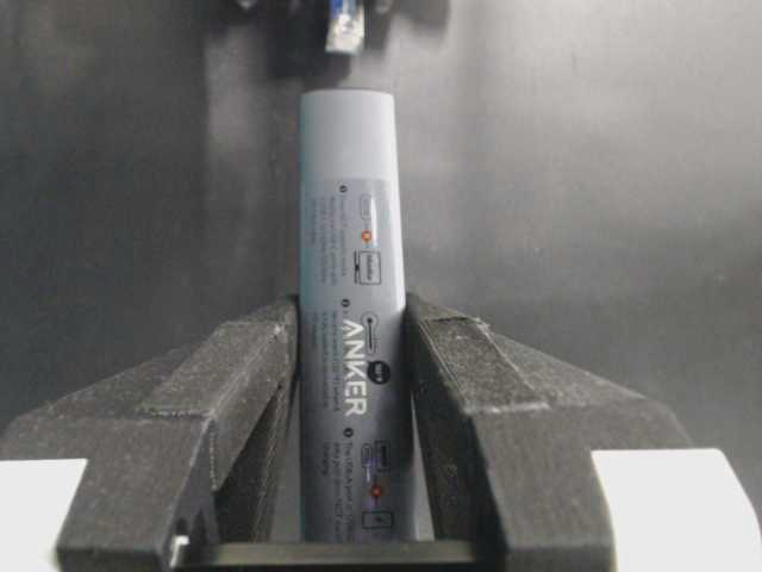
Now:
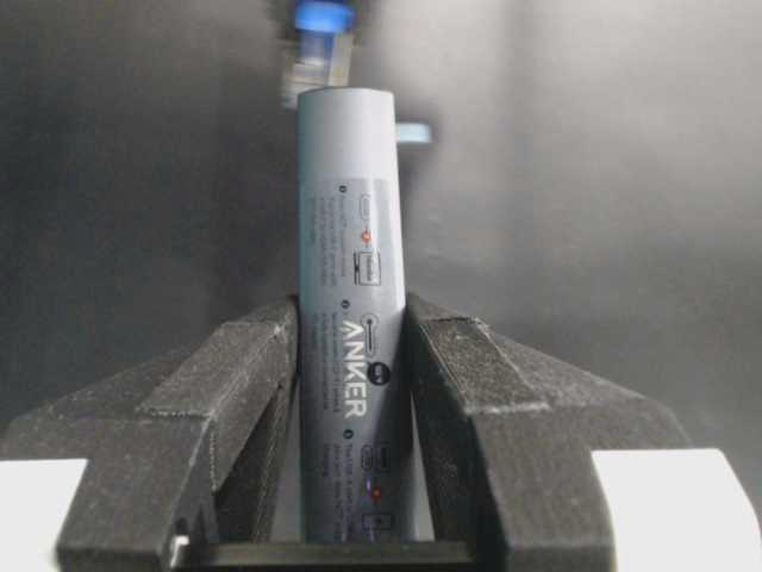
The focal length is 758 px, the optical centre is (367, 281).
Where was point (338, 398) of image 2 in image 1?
moved
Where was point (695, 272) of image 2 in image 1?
[648, 261]
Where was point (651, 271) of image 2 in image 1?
[606, 261]
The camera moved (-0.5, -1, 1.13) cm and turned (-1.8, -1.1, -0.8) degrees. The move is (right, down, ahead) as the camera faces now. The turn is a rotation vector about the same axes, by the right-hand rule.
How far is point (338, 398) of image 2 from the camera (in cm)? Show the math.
In image 1: it moved, so can't triangulate
Depth by eye ≈ 14.4 cm
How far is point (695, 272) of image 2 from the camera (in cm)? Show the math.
In image 1: (648, 261)
Lens distortion: small
Without the rotation = (648, 261) rotated by (1.8, 1.1, 0.8) degrees = (665, 241)
Parallax in y = 241 - 272 = -31 px
Pixels from centre = 241 - 281 = -40 px
Depth = (focal length * move down - pixels from centre * move ahead) / parallax = (758 * (-1) - (-40) * 1.13) / (-31) = (-758 - (-45.2)) / (-31) = -712.8 / (-31) = 23.0 cm
